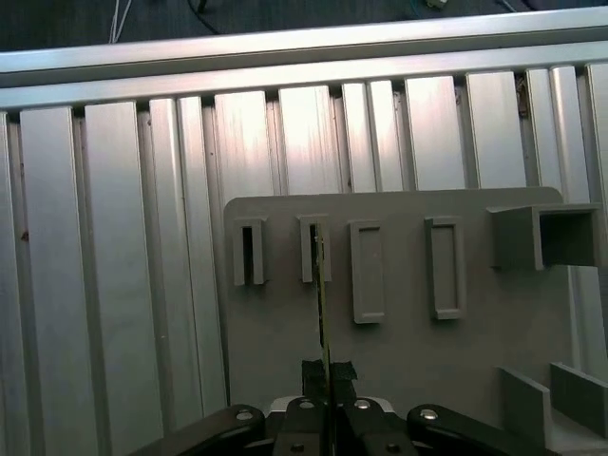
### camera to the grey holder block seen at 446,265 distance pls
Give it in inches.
8.5 inches

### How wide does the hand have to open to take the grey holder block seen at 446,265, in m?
0.020 metres

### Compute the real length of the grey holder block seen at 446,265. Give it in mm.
58 millimetres

